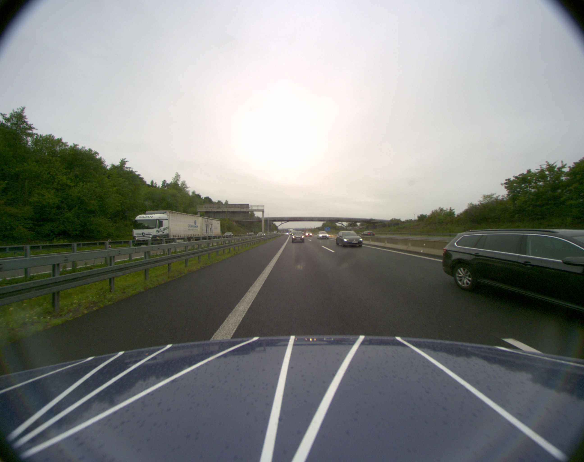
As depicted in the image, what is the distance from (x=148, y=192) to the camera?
42.1m

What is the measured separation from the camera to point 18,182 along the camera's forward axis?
2326 cm

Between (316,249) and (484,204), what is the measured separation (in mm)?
36248

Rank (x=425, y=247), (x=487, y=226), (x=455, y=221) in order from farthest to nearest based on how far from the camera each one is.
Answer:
(x=455, y=221) > (x=487, y=226) > (x=425, y=247)

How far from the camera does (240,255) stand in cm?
1532

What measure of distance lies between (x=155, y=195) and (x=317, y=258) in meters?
43.6

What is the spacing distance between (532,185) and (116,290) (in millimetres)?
45607

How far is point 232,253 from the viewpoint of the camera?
16.4 meters

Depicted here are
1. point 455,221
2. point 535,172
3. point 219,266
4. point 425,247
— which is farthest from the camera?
point 455,221

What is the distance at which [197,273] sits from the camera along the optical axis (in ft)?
29.7

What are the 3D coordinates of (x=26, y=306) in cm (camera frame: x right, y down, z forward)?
(-469, 129, 361)

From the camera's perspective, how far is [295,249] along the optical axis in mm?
18609

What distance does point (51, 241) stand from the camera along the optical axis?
853 inches

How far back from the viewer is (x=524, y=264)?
3.44m

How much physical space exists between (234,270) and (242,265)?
1.23 meters

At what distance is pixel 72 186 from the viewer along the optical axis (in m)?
23.5

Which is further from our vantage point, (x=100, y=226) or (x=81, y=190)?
(x=100, y=226)

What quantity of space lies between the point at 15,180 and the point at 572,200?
2568 inches

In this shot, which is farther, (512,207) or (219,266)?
(512,207)

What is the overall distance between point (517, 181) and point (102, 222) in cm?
5781

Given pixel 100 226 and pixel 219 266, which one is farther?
pixel 100 226

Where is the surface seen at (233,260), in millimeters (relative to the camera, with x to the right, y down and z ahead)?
(-3663, 1649, 12507)

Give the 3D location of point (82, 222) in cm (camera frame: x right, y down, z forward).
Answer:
(-2497, -124, 2429)
